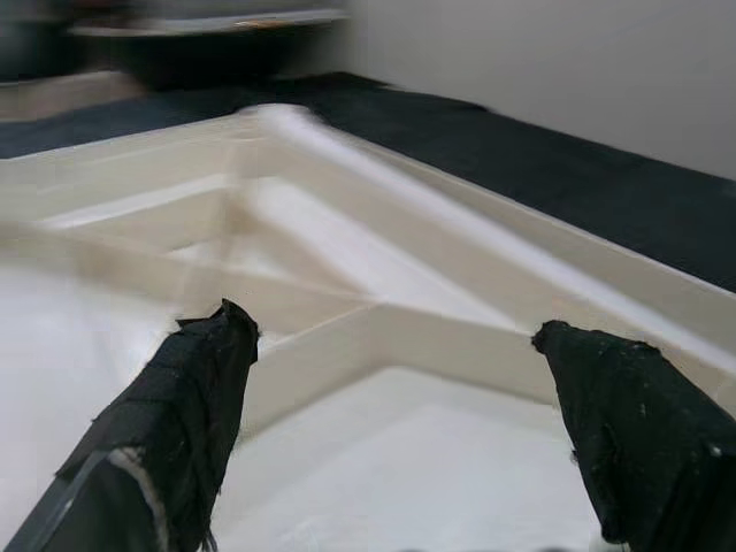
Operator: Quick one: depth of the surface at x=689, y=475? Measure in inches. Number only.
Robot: 2.5
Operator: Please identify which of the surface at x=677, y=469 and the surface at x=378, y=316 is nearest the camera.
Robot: surface at x=677, y=469
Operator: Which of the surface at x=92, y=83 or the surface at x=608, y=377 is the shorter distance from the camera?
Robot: surface at x=608, y=377
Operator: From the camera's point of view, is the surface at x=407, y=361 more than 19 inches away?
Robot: no
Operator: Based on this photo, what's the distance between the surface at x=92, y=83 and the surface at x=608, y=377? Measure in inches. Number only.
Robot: 40.0
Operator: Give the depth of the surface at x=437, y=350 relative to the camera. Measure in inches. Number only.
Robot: 7.7
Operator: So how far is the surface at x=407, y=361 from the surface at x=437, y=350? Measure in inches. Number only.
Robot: 0.5
